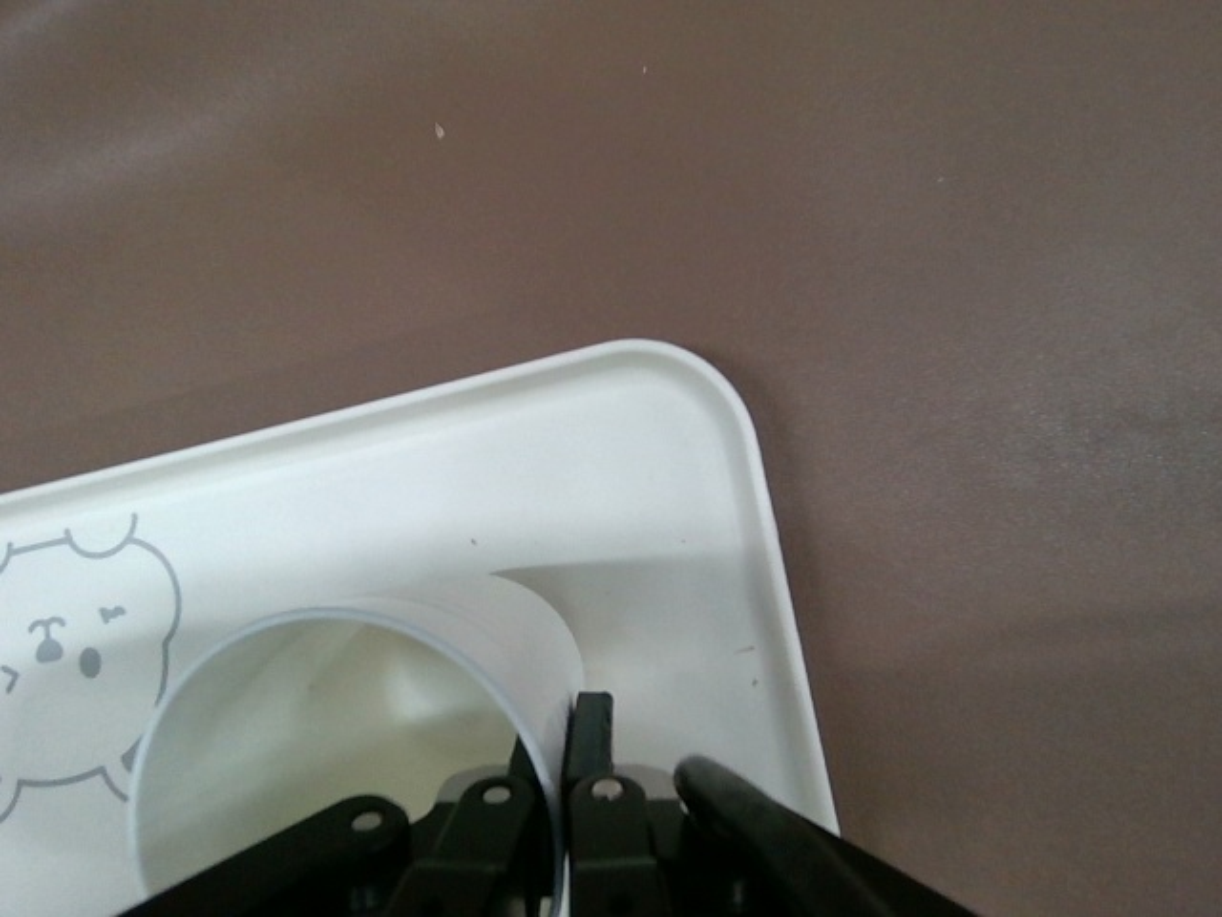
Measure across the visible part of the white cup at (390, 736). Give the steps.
Actual span: about 7.5 cm
Edges: (145, 732), (563, 740)
Apparent span = sqrt((563 - 145)^2 + (740 - 732)^2) = 418 px
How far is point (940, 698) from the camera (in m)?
0.184
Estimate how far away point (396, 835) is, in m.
0.108
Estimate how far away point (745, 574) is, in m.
0.194
